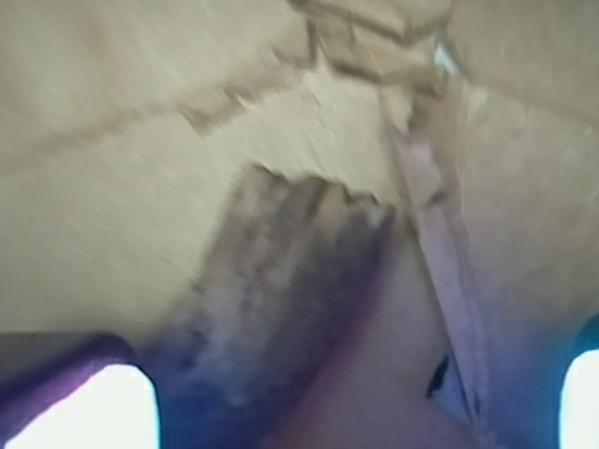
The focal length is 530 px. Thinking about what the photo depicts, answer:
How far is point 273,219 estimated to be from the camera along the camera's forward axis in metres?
0.08

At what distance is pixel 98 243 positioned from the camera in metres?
0.09

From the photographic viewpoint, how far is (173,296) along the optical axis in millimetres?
85

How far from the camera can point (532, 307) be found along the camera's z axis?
0.267 ft

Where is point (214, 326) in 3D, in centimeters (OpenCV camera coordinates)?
(-1.2, 1.5, 7.9)

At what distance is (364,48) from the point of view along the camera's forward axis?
0.269 ft

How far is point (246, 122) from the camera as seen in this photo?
0.09 metres

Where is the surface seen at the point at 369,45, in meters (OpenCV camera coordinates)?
(0.011, -0.028, 0.082)

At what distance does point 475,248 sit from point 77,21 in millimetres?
75

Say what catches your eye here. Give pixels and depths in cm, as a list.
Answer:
- wood chip (269, 277): 7.8 cm

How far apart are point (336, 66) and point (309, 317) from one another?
39 millimetres

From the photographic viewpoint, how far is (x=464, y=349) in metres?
0.08

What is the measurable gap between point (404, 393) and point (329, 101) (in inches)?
1.86

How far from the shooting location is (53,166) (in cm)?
8.7
